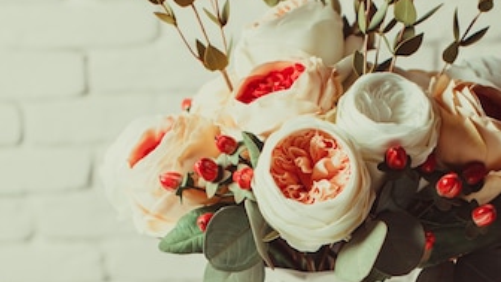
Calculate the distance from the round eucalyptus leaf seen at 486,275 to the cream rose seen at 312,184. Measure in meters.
About 0.13m, straight-line.
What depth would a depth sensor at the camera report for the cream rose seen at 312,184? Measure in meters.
It's roughly 0.99m from the lens.
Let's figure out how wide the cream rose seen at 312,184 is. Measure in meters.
About 0.07m.
